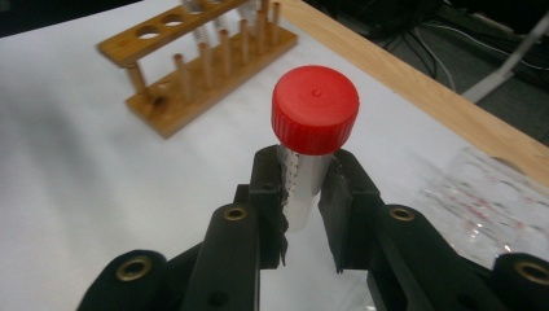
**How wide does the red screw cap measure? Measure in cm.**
1.6 centimeters.

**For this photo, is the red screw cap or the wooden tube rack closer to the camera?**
The red screw cap.

